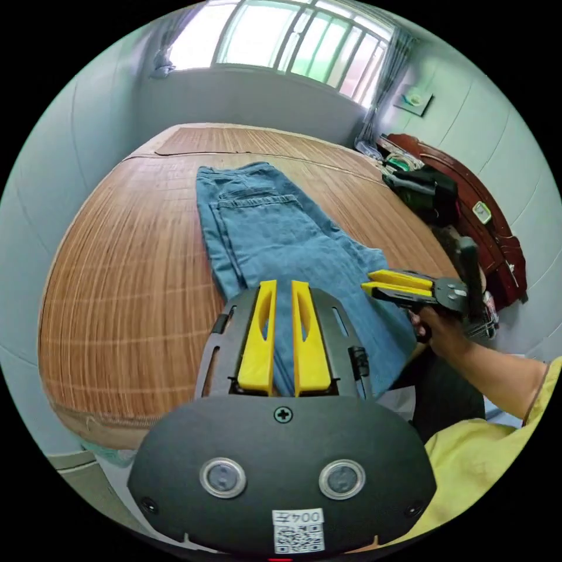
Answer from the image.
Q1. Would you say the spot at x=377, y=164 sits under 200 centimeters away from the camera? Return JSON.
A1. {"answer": true}

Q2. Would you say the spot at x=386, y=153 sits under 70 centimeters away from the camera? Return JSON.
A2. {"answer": false}

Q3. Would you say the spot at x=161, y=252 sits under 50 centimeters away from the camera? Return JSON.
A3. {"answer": true}

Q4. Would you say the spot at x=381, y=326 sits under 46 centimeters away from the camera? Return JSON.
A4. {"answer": true}

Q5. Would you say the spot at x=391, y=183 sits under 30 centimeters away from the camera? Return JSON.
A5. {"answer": false}

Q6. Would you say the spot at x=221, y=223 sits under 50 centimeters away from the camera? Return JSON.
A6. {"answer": true}

